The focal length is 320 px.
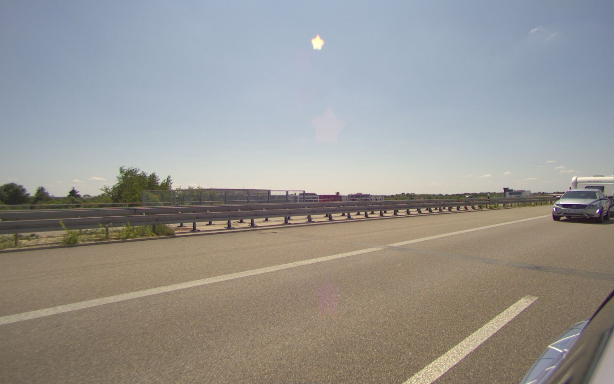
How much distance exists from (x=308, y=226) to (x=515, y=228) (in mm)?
7736

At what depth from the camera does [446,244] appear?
8502mm

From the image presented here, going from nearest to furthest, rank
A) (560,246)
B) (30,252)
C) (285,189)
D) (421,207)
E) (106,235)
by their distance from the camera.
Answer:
(30,252) < (560,246) < (106,235) < (421,207) < (285,189)

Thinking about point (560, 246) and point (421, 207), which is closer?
point (560, 246)

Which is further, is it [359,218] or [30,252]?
[359,218]

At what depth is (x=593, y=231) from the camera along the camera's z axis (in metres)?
11.2

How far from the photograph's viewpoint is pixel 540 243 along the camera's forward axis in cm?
858

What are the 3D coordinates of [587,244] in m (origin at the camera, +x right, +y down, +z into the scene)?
(7.76, 1.47, 8.66)

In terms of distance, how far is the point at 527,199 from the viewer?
106 feet

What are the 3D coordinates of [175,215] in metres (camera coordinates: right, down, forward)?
(-4.21, 0.85, 10.52)

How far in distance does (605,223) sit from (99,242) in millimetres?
19474

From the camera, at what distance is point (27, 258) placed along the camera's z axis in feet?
22.2

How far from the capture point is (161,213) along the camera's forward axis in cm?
1025

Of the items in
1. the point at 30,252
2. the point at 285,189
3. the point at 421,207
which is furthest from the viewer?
the point at 285,189

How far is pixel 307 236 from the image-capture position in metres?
9.87

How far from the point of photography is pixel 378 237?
9.67m

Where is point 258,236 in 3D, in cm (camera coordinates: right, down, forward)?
(-139, 146, 1003)

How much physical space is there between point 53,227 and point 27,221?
570 mm

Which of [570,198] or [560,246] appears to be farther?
[570,198]

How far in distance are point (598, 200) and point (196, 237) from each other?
60.3ft

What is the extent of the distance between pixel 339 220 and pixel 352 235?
441cm

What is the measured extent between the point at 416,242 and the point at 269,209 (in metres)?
8.01

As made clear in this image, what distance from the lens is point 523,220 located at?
50.3 ft
